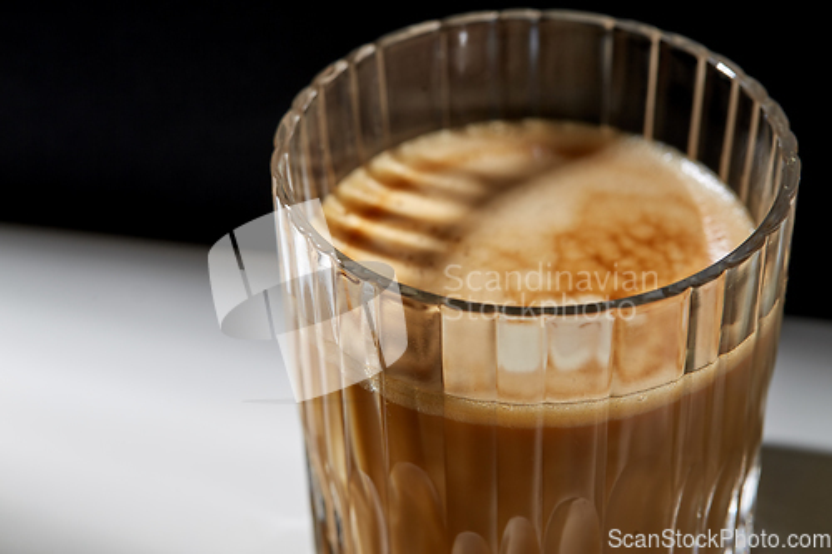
[request] What is the length of the tan crema foam located at x=536, y=217 at its widest or tallest, whichever is longer?
[reply] 0.072 meters
